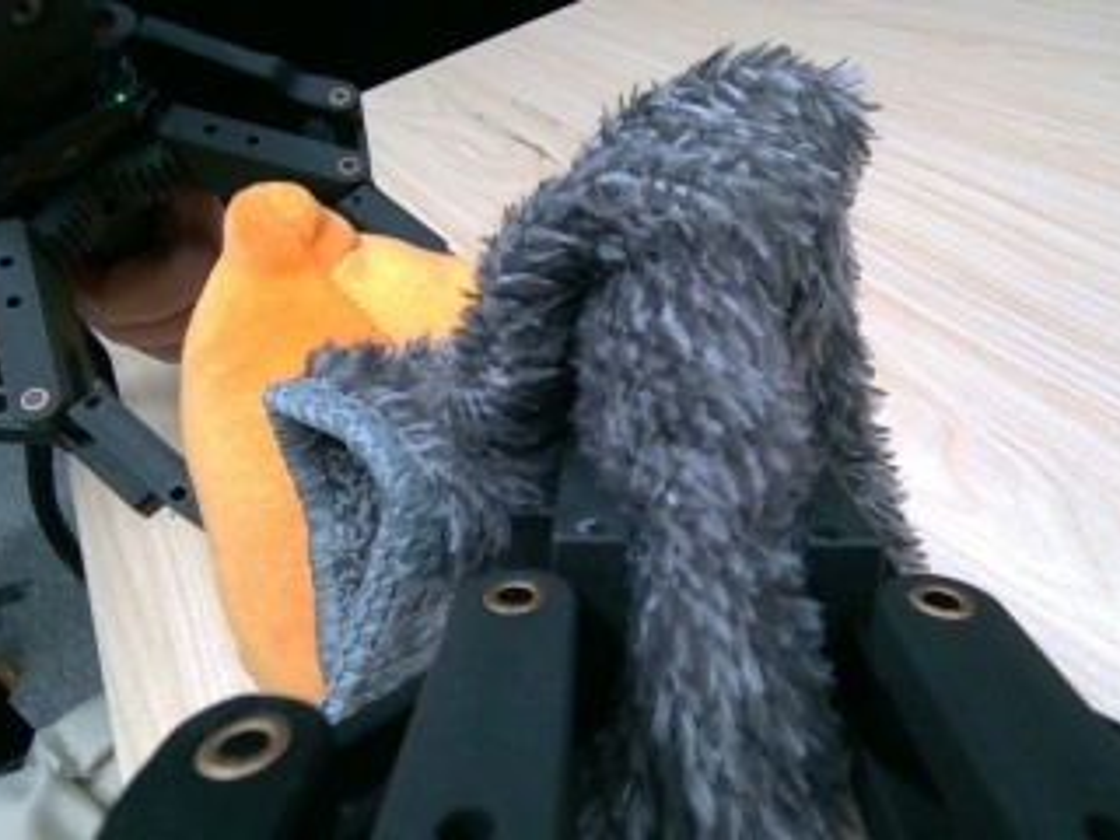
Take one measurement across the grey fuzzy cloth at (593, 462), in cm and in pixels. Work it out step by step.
True size ≈ 8.1 cm
Edges: (301, 493), (883, 433)
Size in pixels = √((883 - 301)² + (493 - 433)²) = 585 px
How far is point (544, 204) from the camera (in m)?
0.084
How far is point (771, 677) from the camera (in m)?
0.068
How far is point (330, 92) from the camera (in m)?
0.193
